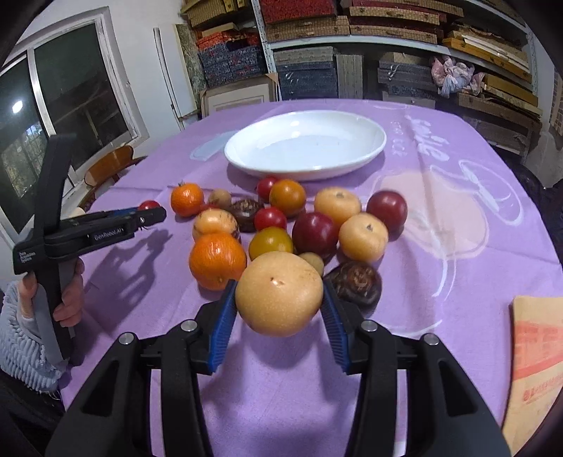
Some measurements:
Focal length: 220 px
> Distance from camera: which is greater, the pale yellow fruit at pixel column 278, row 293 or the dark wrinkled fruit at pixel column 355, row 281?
the dark wrinkled fruit
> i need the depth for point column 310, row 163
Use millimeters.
291 millimeters
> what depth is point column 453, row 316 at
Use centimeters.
11.8 centimeters
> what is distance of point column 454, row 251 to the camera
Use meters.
0.157 meters
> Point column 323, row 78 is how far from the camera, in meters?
1.099 meters
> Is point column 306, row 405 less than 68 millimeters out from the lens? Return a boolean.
false
